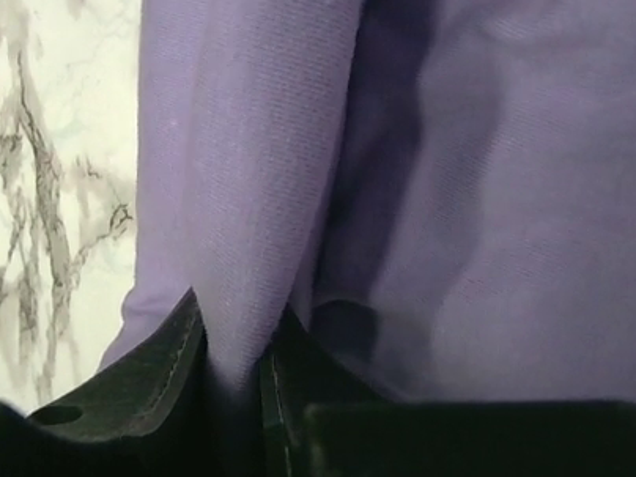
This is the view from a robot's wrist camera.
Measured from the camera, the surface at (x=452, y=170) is 5 in away.
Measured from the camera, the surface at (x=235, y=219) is 4 in away.
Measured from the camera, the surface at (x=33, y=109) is 9 in away.
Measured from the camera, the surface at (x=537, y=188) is 4 in away.
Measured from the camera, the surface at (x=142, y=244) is 7 in away.
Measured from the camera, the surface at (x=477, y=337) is 5 in away.
